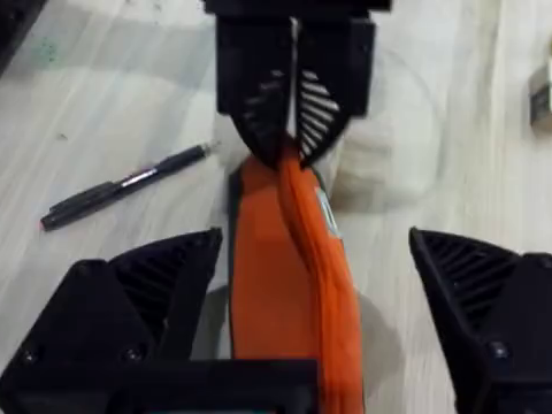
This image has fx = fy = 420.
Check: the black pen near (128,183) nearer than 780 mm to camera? yes
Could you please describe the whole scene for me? A black gripper with ridged fingers is pinching the edge of an orange fabric-like item with dark edging, above a pale, streaked surface. A dark pen lies on the surface to the left, and a faint, round, see-through object sits behind the orange item. Another pair of black gripper fingers, spread apart, frames the near side of the view.
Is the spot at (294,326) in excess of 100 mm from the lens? yes
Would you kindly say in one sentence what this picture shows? It shows black gripper fingers holding an orange, fabric-like item over a light-coloured surface, with a pen lying nearby.
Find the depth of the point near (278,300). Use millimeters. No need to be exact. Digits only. 256
